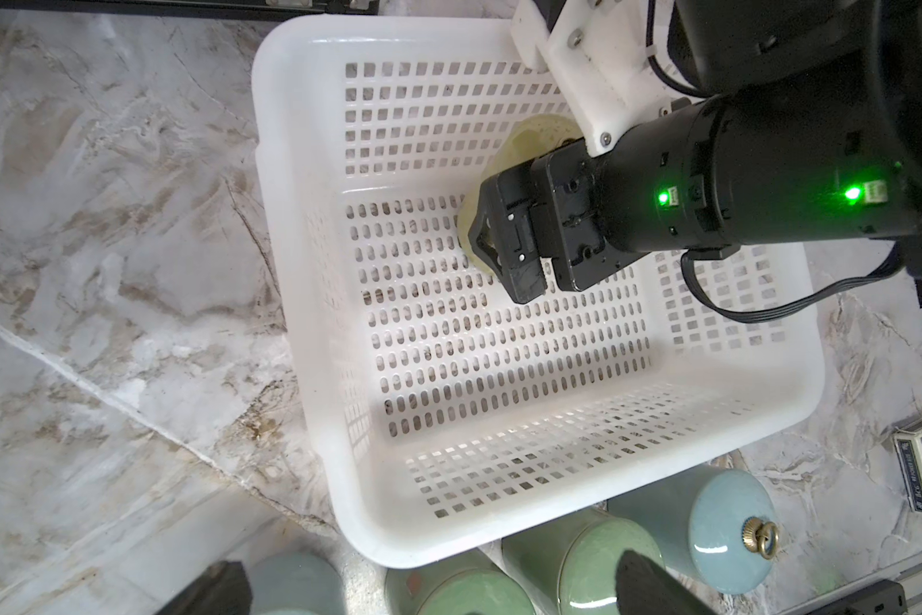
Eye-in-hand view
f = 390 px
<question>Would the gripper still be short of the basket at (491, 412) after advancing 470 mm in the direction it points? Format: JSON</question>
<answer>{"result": false}</answer>
